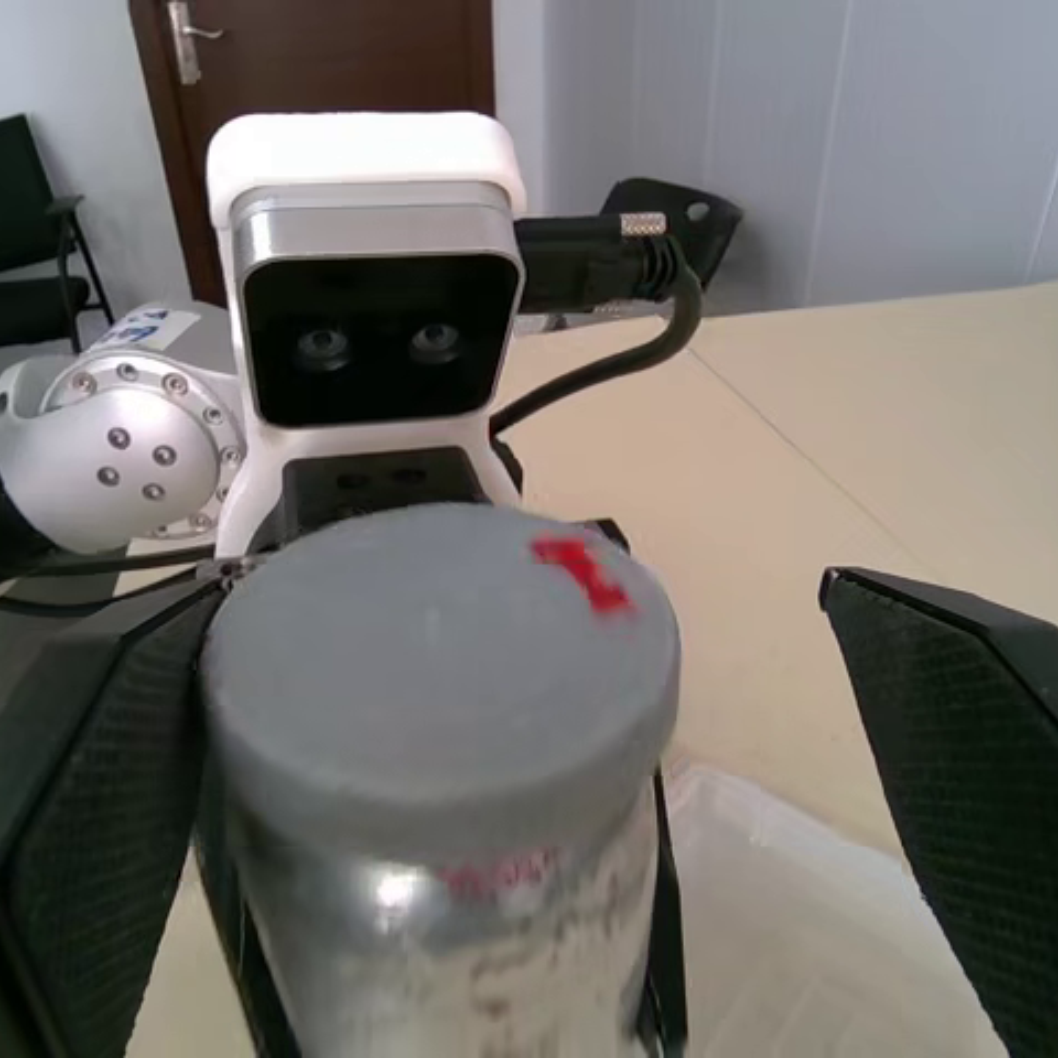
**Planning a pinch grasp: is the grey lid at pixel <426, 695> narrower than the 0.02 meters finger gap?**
no

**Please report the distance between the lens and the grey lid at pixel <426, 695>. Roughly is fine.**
8 centimeters

